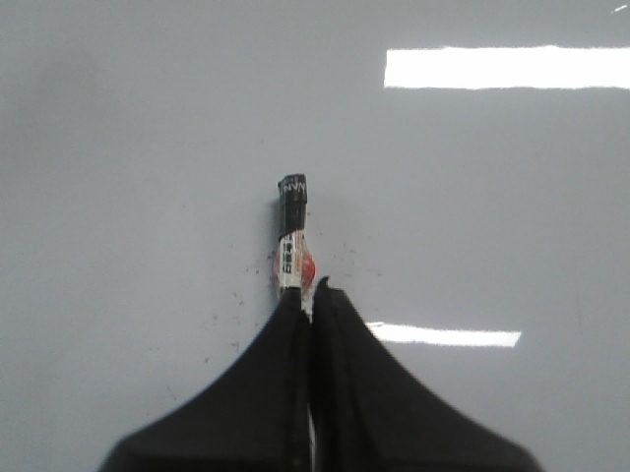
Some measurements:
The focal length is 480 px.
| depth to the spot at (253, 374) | 81 mm |
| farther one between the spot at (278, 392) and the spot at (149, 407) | the spot at (149, 407) |
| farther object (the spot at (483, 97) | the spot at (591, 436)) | the spot at (483, 97) |
